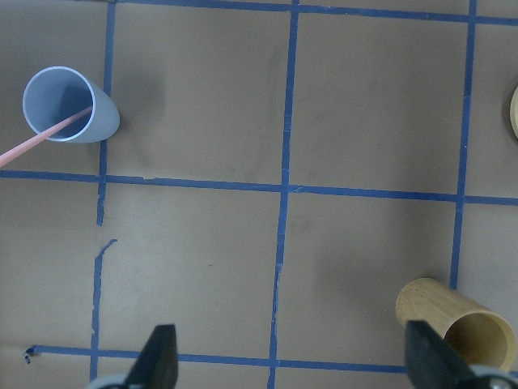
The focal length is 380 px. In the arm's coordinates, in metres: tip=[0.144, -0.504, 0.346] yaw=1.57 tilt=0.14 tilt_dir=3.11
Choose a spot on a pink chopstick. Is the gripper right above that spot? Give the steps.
Pink chopstick: pixel (29, 143)
Going straight down, the gripper lands at: (269, 243)
Offset right in the picture: about -0.236 m
Offset up in the picture: about 0.119 m
Picture right, in the arm's axes = (cos(yaw), sin(yaw)) = (cos(1.57), sin(1.57)) = (0.001, 1.000)
Picture up, in the arm's axes = (-sin(yaw), cos(yaw)) = (-1.000, 0.001)
Move = offset right * picture right + offset up * picture up = -0.236 * (0.001, 1.000) + 0.119 * (-1.000, 0.001) = (-0.119, -0.236) m
New position = tip + move = (0.144, -0.504) + (-0.119, -0.236) = (0.025, -0.740) m
Distance to move = sqrt((-0.119)^2 + (-0.236)^2) = 0.264 m
Lined up (within 0.02 m)? 0.264 >= 0.02, so no
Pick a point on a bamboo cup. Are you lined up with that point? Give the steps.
Bamboo cup: pixel (479, 334)
Going straight down, the gripper lands at: (269, 243)
Offset right in the picture: about 0.240 m
Offset up in the picture: about -0.103 m
Picture right, in the arm's axes = (cos(yaw), sin(yaw)) = (cos(1.57), sin(1.57)) = (0.001, 1.000)
Picture up, in the arm's axes = (-sin(yaw), cos(yaw)) = (-1.000, 0.001)
Move = offset right * picture right + offset up * picture up = 0.240 * (0.001, 1.000) + (-0.103) * (-1.000, 0.001) = (0.103, 0.240) m
New position = tip + move = (0.144, -0.504) + (0.103, 0.240) = (0.247, -0.264) m
Distance to move = sqrt(0.103^2 + 0.240^2) = 0.261 m
Lined up (within 0.02 m)? 0.261 >= 0.02, so no
